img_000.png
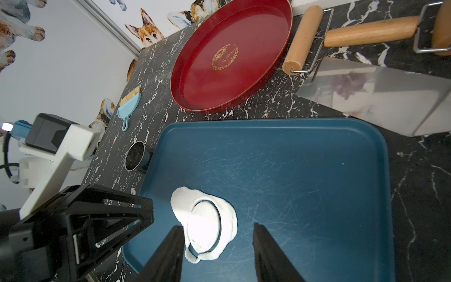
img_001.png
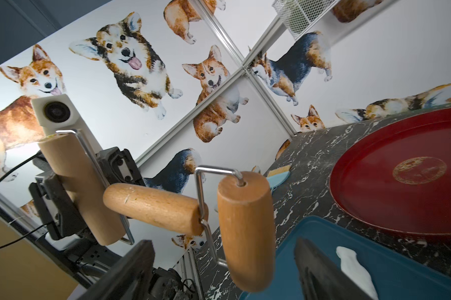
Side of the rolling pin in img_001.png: left.
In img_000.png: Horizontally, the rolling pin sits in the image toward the right.
